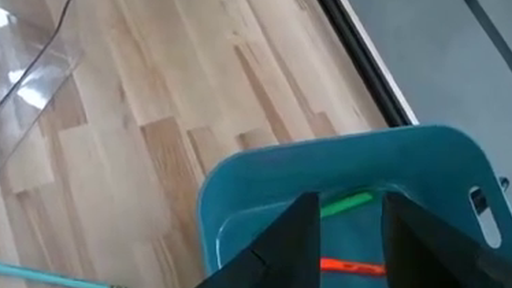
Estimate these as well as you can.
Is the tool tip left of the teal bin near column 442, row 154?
Yes

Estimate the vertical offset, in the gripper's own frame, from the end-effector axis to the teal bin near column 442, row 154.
Down: 123mm

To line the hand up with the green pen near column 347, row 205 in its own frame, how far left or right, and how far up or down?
Right: 25mm, then down: 188mm

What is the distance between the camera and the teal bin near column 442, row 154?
456mm

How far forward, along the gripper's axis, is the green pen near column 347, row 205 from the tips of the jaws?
335mm

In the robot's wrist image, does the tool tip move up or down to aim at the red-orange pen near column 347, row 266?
Down

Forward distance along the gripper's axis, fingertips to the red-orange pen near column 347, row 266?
292mm

